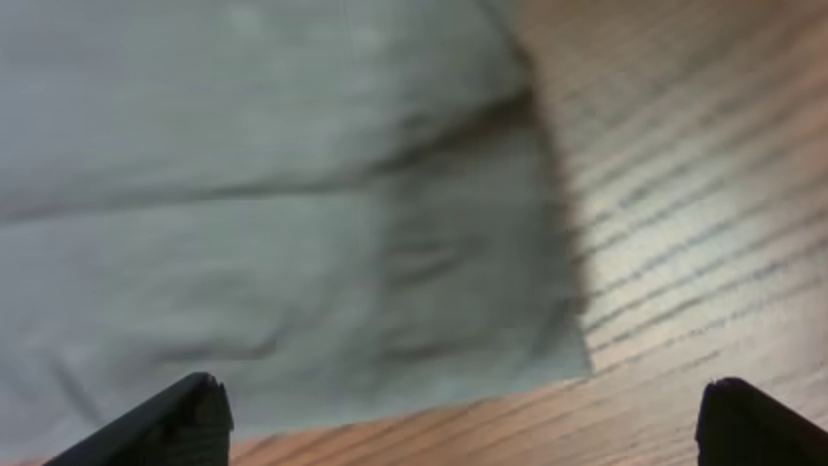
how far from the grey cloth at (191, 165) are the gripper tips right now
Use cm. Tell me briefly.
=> That's about 13.1 centimetres.
